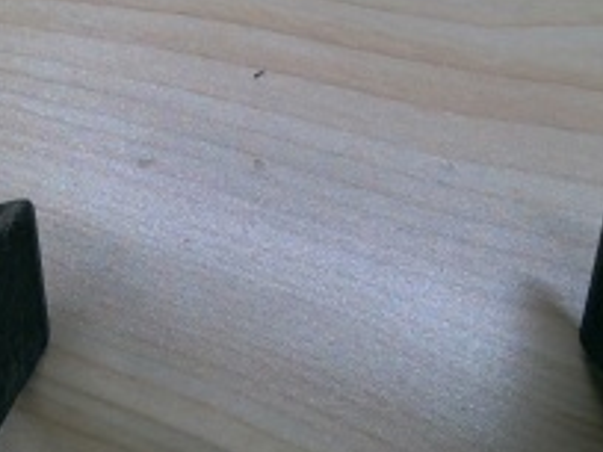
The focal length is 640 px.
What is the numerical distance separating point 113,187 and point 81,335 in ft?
0.09

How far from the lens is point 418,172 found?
114 mm

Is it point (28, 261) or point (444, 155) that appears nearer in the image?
point (28, 261)

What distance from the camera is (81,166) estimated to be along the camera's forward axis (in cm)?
11.1

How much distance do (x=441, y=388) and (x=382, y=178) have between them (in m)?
0.04

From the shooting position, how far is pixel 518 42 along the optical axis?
0.13m

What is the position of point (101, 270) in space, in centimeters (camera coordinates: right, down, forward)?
(-3.3, 0.7, 10.3)

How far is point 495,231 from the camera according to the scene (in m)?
0.11

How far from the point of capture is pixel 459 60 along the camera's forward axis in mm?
126

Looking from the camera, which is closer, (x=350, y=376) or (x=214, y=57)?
(x=350, y=376)

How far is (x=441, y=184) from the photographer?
0.11m

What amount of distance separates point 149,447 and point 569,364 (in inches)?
2.53

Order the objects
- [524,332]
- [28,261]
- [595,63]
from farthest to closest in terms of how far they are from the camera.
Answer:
[595,63] → [524,332] → [28,261]

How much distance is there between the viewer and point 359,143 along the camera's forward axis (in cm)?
11.6

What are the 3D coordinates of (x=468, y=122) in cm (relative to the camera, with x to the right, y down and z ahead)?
(3.0, -1.9, 12.0)

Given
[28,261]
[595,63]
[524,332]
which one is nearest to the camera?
[28,261]

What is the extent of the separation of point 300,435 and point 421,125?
0.06 meters

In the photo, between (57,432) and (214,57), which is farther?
(214,57)

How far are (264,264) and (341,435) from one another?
2.9 cm

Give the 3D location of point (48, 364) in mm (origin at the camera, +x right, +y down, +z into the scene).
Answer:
(-39, 21, 96)

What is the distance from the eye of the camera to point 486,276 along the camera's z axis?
0.11 metres

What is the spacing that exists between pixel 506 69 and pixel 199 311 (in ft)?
0.24

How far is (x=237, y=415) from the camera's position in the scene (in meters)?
0.10
